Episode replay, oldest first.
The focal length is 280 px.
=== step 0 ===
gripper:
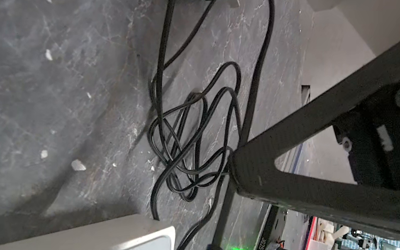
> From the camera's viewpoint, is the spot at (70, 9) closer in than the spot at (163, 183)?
Yes.
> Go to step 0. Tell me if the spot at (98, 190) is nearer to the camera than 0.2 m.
Yes.
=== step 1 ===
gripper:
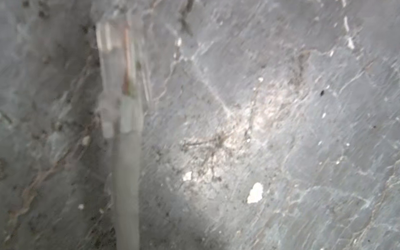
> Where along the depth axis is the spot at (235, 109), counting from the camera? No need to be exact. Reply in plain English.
Around 0.09 m.
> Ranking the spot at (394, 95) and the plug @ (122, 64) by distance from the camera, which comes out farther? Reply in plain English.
That's the spot at (394, 95).
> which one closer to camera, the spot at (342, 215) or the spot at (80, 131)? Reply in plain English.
It's the spot at (80, 131).
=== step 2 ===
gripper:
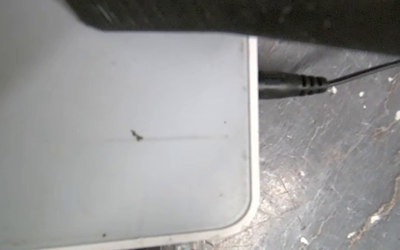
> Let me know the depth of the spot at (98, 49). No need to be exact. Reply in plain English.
Somewhere near 0.07 m.
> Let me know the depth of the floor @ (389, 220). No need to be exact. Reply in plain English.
0.12 m, roughly.
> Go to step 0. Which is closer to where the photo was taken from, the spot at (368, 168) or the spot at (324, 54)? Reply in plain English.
Going with the spot at (368, 168).
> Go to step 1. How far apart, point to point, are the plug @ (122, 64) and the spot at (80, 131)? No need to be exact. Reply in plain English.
Just about 0.02 m.
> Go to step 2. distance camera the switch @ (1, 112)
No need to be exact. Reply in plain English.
It's 0.07 m away.
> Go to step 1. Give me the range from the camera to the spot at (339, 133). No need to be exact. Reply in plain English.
It's roughly 0.11 m from the lens.
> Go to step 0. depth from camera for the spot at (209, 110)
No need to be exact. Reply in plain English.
Around 0.18 m.
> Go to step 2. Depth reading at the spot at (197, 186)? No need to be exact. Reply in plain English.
Looks like 0.08 m.
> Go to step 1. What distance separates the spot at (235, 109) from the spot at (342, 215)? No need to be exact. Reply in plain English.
Around 0.07 m, point to point.
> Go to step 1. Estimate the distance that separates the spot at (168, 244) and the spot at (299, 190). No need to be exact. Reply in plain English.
Roughly 0.05 m.
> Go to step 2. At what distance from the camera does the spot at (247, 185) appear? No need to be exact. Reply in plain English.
It's about 0.08 m away.
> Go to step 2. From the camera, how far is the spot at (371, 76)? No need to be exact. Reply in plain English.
It's roughly 0.11 m from the lens.
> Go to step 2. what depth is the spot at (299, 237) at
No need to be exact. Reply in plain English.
About 0.10 m from the camera.
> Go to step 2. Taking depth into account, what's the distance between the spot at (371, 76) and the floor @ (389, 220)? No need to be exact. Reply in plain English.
Approximately 0.05 m.
